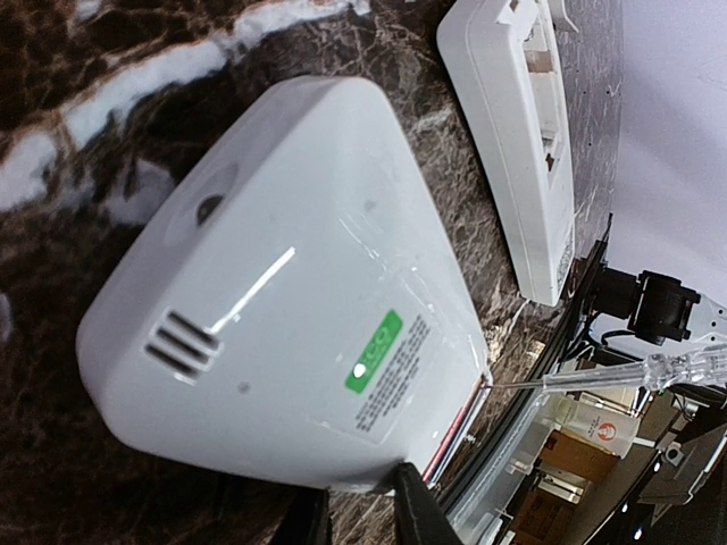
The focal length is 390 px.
[request] At what distance from the camera does pixel (464,391) appear (mm)?
[reply] roughly 111 mm
[request] I'd like the distance from the camera to pixel (243,432). Give it in mm.
[reply] roughly 47 mm
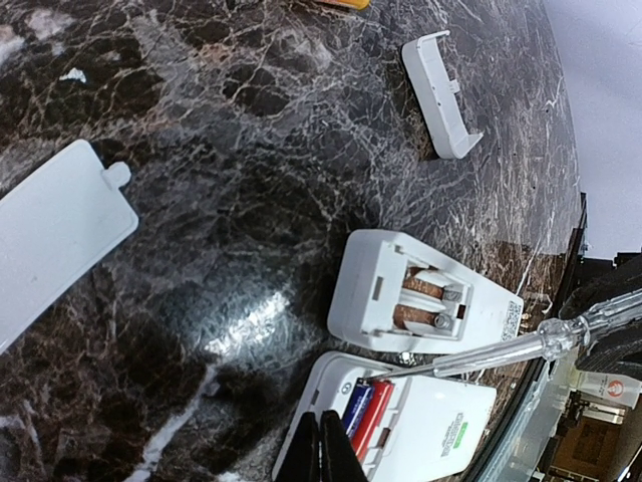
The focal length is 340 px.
[request] At what distance from the camera does pixel (484,157) appear (mm)?
[reply] roughly 177 mm
[request] I'd like the distance from the camera to pixel (399,104). Give it in mm.
[reply] roughly 125 mm
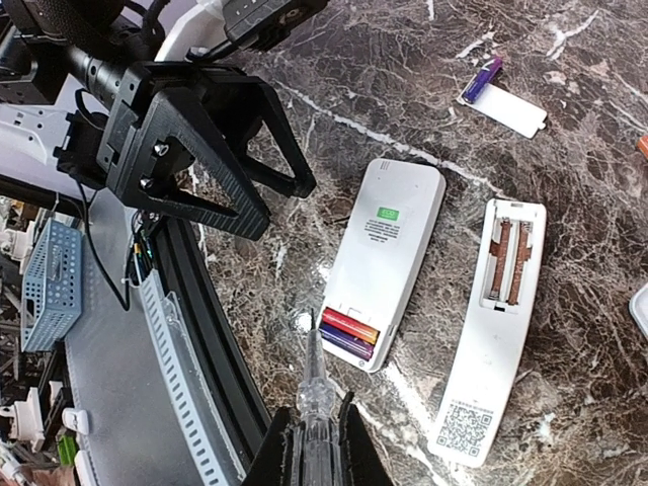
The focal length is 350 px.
[request] At what distance from the camera does pixel (222,344) appear (mm)?
[reply] roughly 305 mm
[request] I'd like the distance from the camera to pixel (477,212). Give it in mm.
[reply] roughly 200 mm
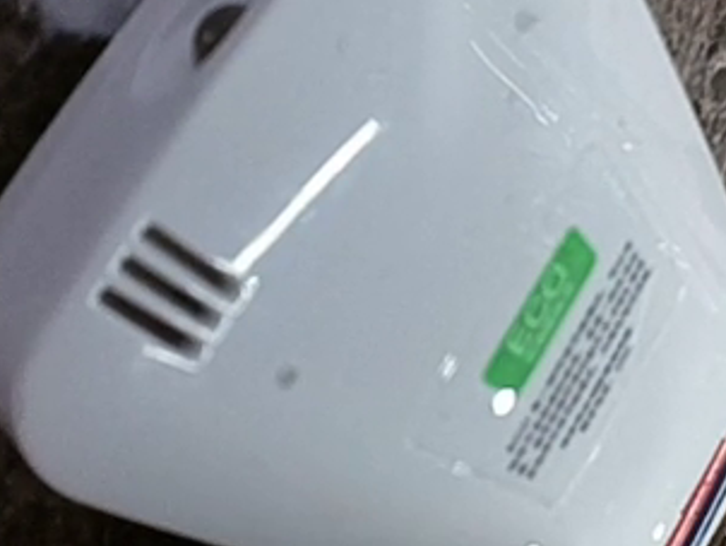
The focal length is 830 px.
[request] At what distance from the camera does pixel (301,97) appear (mm)?
[reply] roughly 44 mm
[request] I'd like the distance from the camera to pixel (558,328). Give it in mm.
[reply] roughly 69 mm
